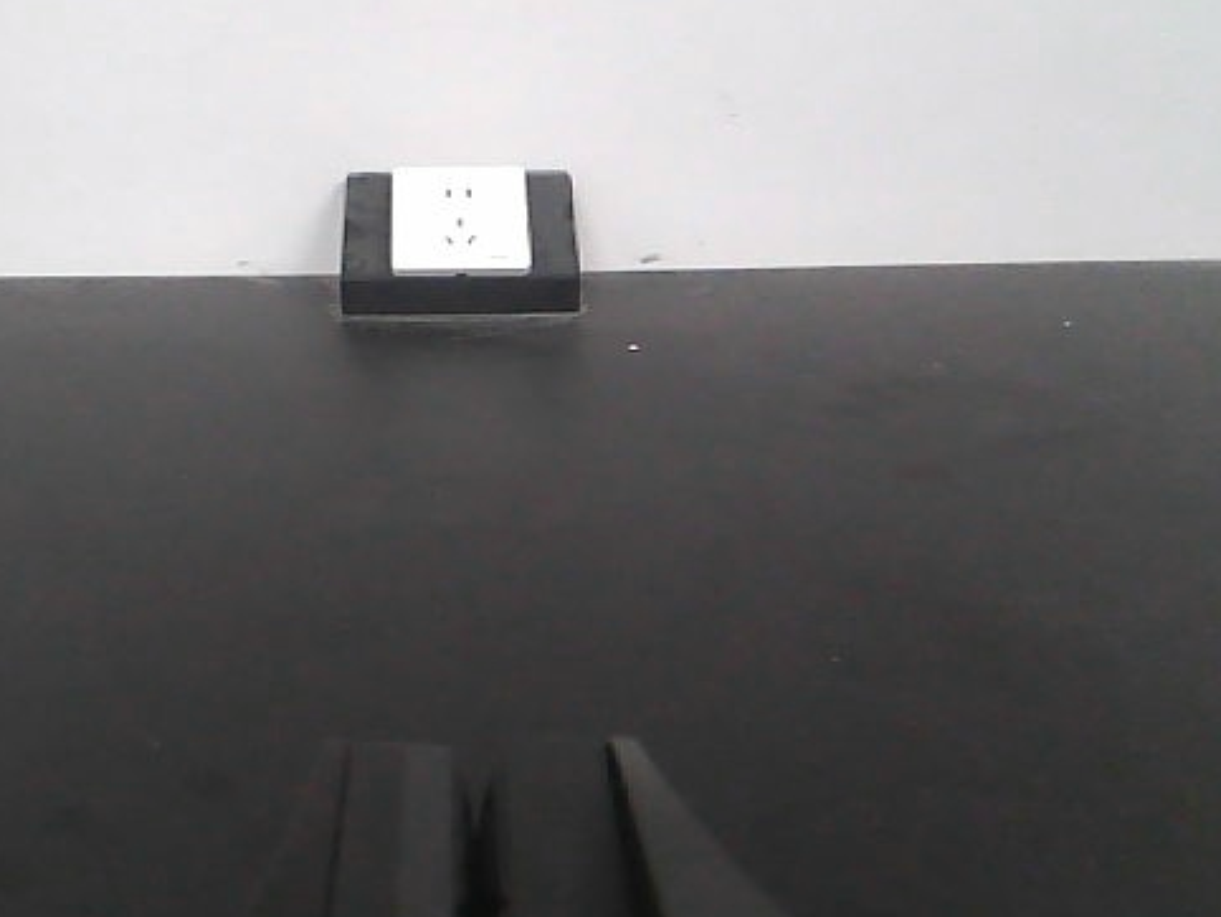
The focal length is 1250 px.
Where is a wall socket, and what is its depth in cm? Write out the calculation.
Pixel: (457, 216)
Opposite edges: (391, 221), (528, 221)
Size in pixels = 528 − 391 = 137 px
True size ≈ 8.5 cm
Depth = focal length × true size / size in pixels = 1250 × 8.5 / 137 = 77.6 cm
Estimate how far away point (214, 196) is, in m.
0.823
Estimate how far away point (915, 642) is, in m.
0.441
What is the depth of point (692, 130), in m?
0.809
